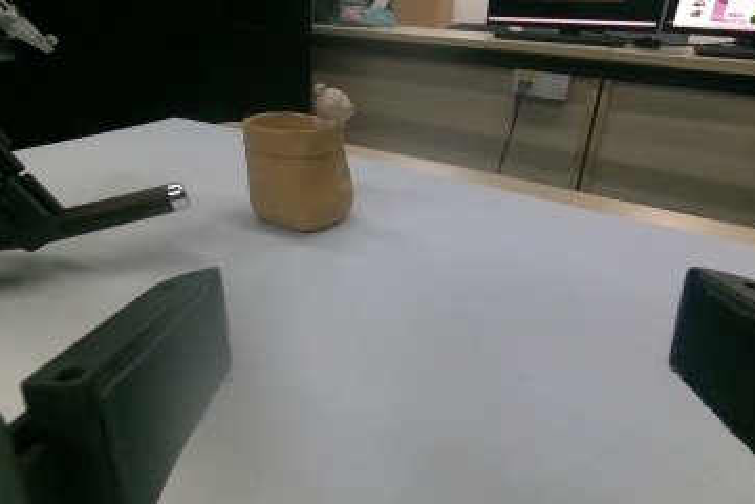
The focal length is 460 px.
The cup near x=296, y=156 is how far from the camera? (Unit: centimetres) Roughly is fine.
33 centimetres

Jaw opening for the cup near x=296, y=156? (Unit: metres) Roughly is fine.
0.08 metres

